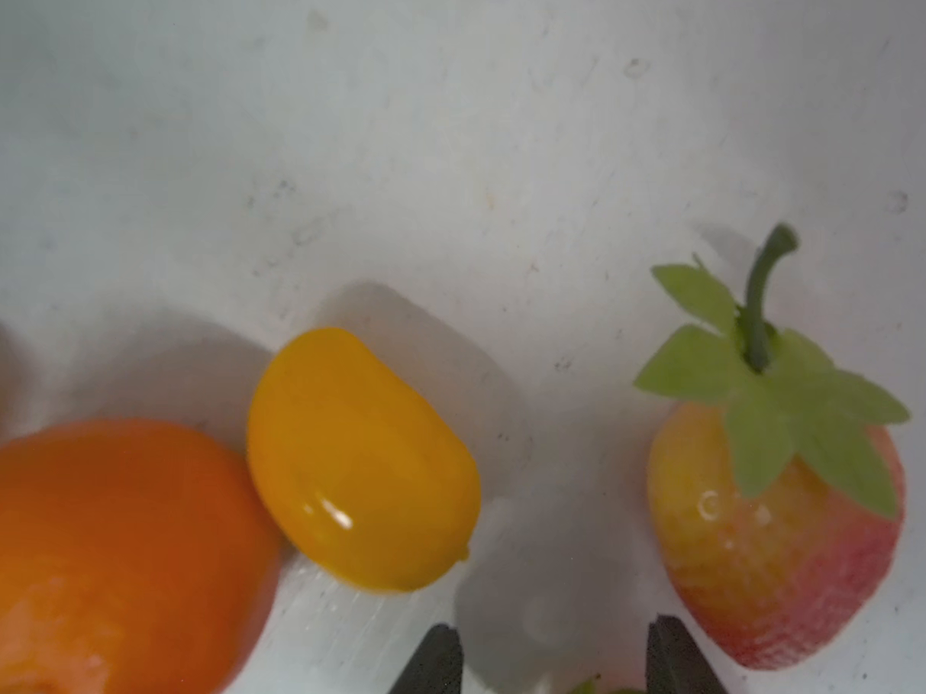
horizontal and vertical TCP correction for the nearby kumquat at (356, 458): Left by 0.025 m, up by 0.041 m
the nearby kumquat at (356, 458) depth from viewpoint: 0.075 m
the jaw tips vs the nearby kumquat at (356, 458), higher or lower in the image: Lower
